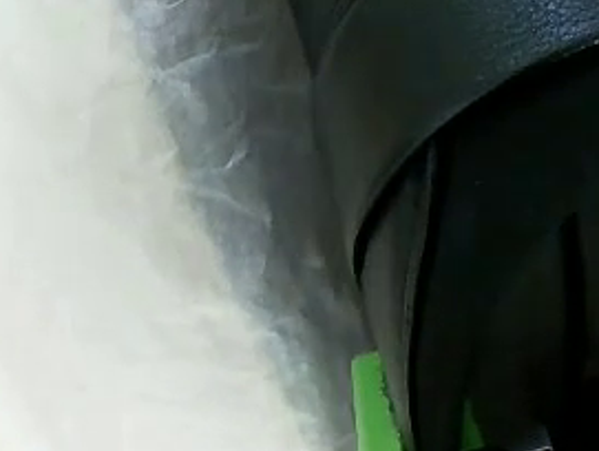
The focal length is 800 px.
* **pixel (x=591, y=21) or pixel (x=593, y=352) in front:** Pixel (x=591, y=21).
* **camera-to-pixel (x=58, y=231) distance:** 20.0 cm.
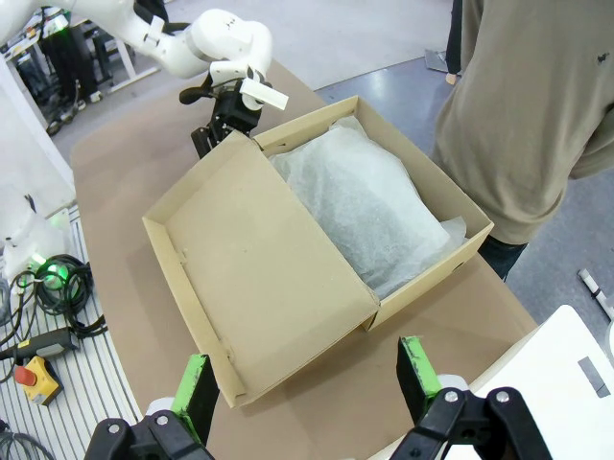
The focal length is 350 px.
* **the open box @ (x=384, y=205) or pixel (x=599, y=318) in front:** The open box @ (x=384, y=205).
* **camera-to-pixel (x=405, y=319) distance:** 47.2 cm.
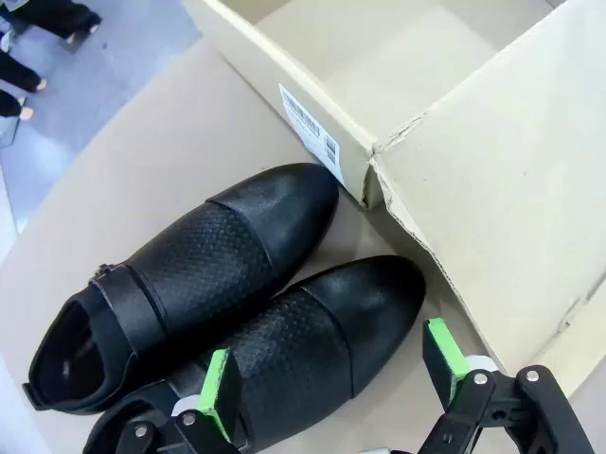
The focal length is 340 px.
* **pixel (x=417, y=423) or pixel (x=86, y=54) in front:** Pixel (x=417, y=423).
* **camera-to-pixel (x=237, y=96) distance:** 27.6 cm.
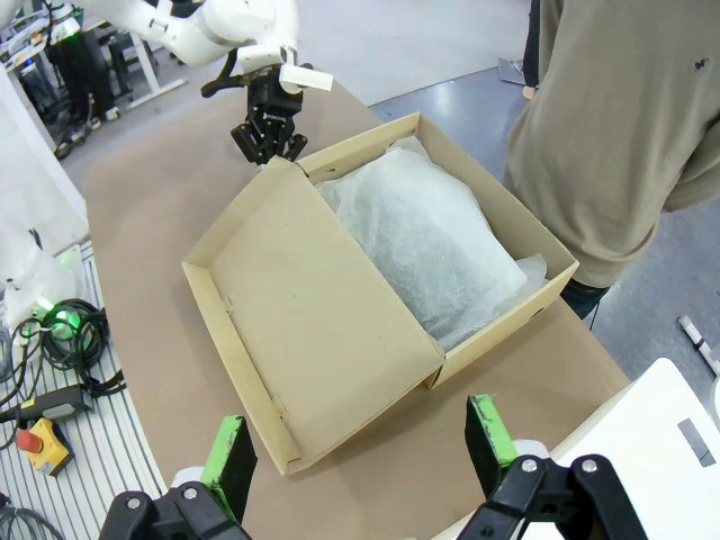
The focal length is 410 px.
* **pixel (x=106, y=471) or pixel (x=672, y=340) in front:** Pixel (x=106, y=471).
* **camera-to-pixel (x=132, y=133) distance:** 205.8 cm.
